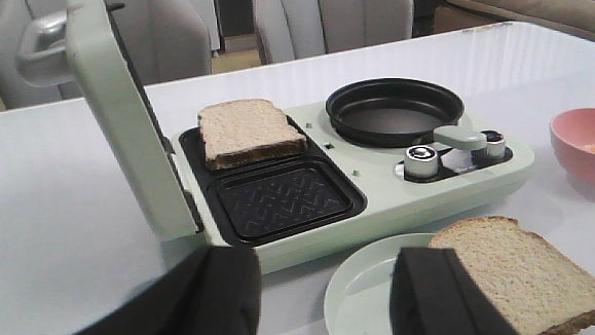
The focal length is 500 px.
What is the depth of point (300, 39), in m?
1.400
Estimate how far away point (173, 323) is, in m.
0.085
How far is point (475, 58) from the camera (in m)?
0.970
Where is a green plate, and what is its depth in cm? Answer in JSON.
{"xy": [357, 293], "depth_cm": 43.2}
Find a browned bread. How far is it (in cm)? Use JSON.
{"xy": [545, 294], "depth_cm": 39.7}
